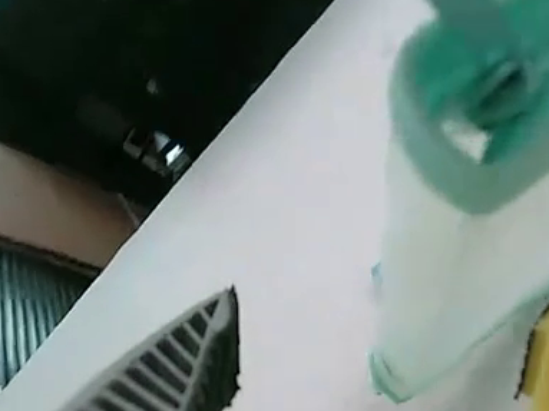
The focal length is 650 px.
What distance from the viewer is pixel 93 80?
2.096 feet

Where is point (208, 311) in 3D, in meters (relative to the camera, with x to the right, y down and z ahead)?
(-0.012, 0.020, 0.121)

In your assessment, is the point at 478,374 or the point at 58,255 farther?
the point at 58,255

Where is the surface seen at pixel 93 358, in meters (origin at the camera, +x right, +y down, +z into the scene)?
(-0.145, 0.123, 0.522)

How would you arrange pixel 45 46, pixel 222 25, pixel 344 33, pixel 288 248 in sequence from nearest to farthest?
pixel 288 248, pixel 344 33, pixel 45 46, pixel 222 25

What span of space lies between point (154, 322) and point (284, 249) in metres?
0.129

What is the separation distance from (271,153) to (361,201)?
11.3cm

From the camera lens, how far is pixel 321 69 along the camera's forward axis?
1.639ft

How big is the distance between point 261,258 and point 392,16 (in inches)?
7.85

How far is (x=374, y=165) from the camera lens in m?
0.408

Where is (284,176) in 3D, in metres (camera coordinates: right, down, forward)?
(0.007, -0.021, 0.466)

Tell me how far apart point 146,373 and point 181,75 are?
0.611m

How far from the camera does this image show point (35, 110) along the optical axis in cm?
149.2

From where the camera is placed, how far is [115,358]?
1.646ft

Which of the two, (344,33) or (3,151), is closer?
(344,33)

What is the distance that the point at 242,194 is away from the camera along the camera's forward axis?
0.492m

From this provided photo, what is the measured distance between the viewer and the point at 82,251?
3.860ft

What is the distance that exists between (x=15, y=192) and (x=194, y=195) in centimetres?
79.9

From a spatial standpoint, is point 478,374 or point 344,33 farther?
point 344,33

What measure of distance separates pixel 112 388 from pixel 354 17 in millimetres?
448

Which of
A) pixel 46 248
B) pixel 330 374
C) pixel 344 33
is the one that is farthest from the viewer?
pixel 46 248

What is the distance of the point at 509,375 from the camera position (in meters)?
0.281

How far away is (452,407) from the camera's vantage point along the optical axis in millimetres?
293
